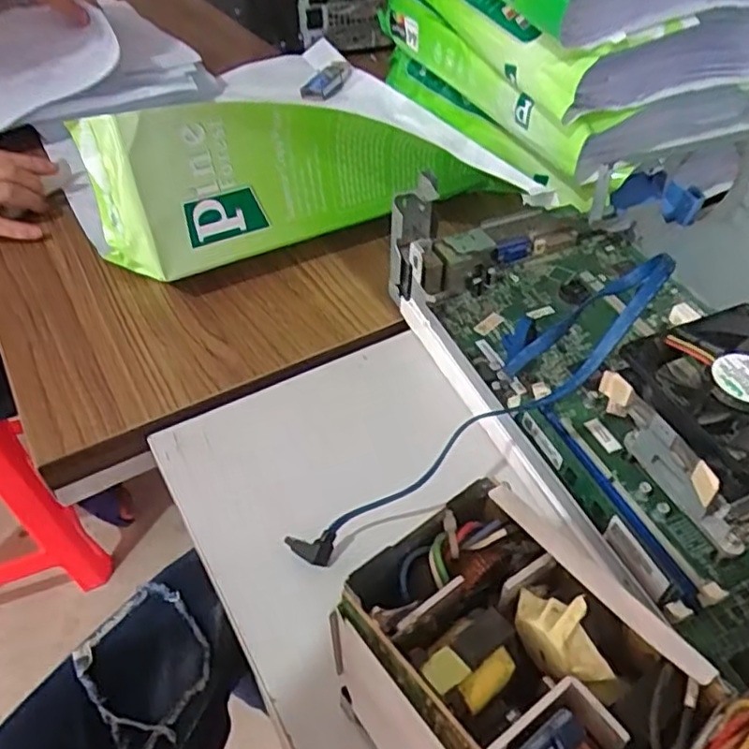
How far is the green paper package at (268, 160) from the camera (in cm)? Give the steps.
Endpoints: (95, 249), (510, 166)
Actual size ~ 31.3 cm
Size in the image = sqrt((510 - 95)**2 + (249 - 166)**2) = 423 px
Focal length ~ 650 px
Depth = focal length * actual size / size in the image = 650 * 31.3 / 423 = 48.1 cm
